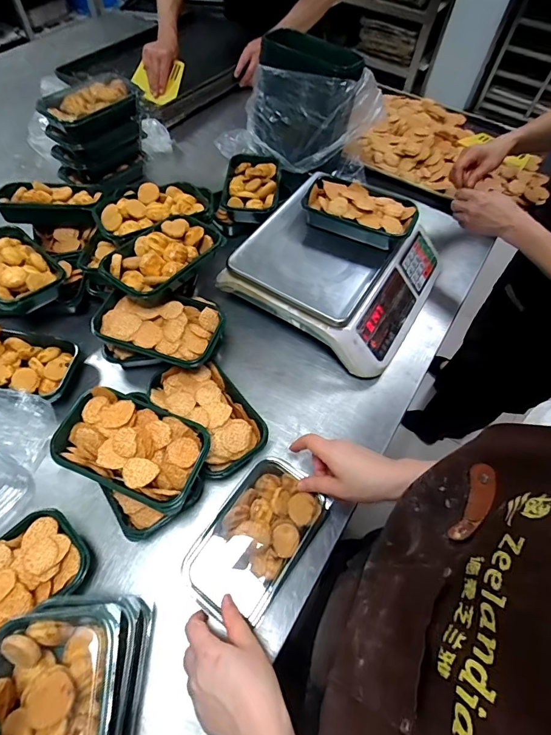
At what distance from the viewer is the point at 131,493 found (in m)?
0.481

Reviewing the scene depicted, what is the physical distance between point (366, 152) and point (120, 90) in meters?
0.567

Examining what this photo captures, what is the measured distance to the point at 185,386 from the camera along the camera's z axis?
1.957 feet

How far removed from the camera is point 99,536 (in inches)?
21.39

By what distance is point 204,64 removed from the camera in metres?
1.413

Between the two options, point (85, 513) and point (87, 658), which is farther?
point (85, 513)

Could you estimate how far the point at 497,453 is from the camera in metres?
0.318

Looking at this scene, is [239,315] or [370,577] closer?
[370,577]

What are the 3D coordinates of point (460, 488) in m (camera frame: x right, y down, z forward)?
(0.154, 0.100, 0.343)

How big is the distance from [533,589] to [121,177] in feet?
3.295

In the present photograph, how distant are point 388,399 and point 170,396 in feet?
1.138

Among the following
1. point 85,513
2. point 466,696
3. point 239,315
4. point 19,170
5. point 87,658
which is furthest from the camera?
point 19,170

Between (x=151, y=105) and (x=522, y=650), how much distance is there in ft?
4.051

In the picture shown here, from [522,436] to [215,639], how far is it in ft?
1.143

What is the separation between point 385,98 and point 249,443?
40.62 inches

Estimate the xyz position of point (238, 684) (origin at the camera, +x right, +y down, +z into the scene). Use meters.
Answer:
(-0.034, 0.287, 0.382)

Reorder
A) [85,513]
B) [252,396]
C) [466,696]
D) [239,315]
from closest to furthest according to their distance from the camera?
[466,696], [85,513], [252,396], [239,315]

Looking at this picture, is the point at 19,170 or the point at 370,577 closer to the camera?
the point at 370,577

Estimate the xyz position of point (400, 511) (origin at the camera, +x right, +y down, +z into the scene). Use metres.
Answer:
(0.116, 0.133, 0.384)

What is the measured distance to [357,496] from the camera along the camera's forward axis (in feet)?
1.561

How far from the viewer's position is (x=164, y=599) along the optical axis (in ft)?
1.711

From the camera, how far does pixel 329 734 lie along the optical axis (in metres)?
0.278

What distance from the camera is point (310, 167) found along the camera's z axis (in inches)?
32.59
